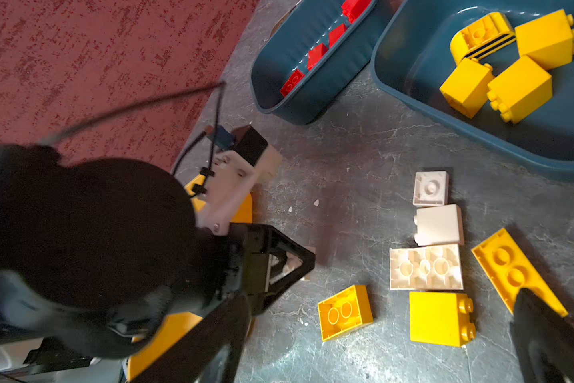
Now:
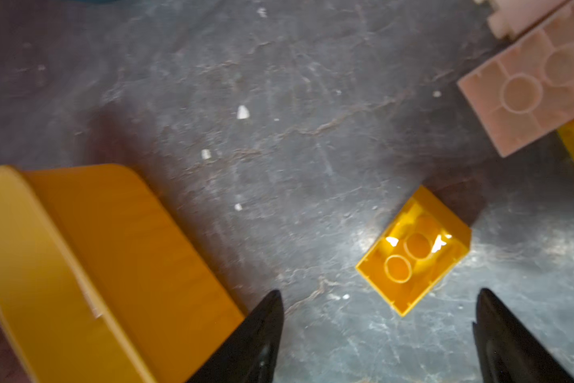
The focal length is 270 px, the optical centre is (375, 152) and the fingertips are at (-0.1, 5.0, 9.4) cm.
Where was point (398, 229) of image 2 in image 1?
[341, 298]
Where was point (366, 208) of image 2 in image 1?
[339, 282]
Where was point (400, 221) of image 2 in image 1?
[345, 293]
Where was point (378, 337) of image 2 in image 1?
[307, 358]
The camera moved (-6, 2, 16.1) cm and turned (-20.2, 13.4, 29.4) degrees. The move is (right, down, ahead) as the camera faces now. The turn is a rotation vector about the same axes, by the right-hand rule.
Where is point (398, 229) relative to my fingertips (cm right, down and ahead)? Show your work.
In image 1: (341, 298)
Lens distortion: small, but non-square pixels can throw off triangulation
Depth ≈ 12.5 cm
Right of the camera ≈ 1.0 cm
Down from the camera ≈ 3.3 cm
From the fingertips = (right, down, depth) − fingertips = (1.0, 3.3, 12.5) − (-0.1, 5.0, 9.4) = (1.1, -1.7, 3.1) cm
Is that point where the fingertips would close? no
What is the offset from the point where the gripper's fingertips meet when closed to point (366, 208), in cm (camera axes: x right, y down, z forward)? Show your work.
In image 1: (339, 282)
Lens distortion: small, but non-square pixels can throw off triangulation
Depth ≈ 15.3 cm
Right of the camera ≈ -0.5 cm
Down from the camera ≈ 2.9 cm
From the fingertips = (right, down, depth) − fingertips = (-0.5, 2.9, 15.3) − (-0.1, 5.0, 9.4) = (-0.4, -2.1, 5.9) cm
Is that point where the fingertips would close? no
